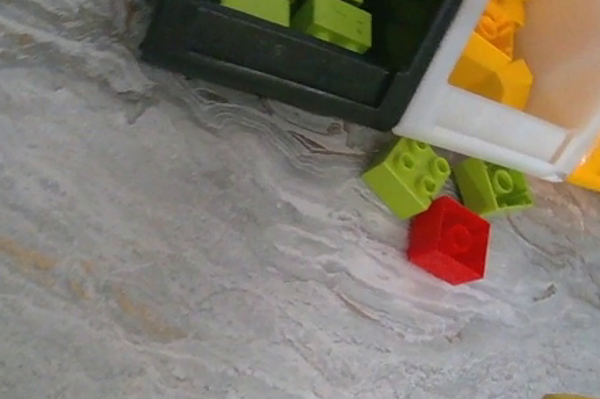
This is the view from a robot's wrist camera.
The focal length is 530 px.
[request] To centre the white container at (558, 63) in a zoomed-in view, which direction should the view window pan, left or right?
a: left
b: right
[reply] b: right
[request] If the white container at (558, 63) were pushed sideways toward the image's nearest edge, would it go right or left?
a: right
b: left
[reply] a: right
